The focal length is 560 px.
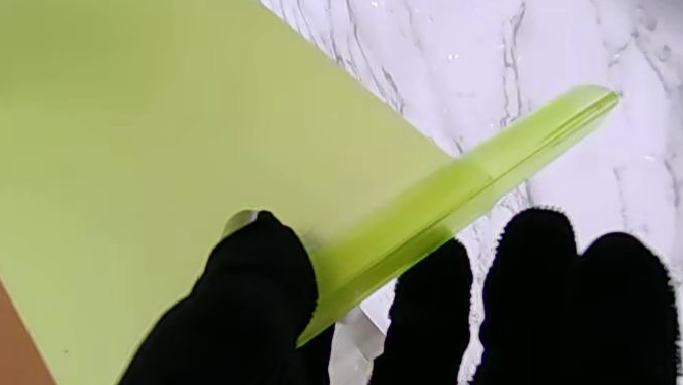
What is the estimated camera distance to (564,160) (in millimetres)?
222

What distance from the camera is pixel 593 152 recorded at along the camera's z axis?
0.672 ft

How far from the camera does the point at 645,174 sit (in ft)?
0.615

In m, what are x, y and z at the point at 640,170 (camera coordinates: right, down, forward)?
(0.102, -0.007, 0.189)

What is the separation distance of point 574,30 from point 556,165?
0.055 metres

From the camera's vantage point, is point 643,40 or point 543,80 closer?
point 643,40

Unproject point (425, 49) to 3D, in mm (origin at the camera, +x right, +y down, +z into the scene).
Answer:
(41, -67, 279)

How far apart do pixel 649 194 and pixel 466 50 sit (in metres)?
0.101

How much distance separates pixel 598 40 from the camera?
0.610ft

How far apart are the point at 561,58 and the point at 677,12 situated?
4.8 cm

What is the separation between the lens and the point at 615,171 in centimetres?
19.9

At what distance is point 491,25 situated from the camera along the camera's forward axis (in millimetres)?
230

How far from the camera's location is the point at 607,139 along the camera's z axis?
0.646 feet

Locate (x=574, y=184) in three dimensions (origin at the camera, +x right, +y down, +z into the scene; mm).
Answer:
(92, -3, 220)

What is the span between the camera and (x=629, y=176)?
19.4 centimetres

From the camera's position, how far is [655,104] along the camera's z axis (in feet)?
0.574

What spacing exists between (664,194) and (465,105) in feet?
0.346

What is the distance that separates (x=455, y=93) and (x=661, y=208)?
11.4cm

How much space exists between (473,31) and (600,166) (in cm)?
7.9
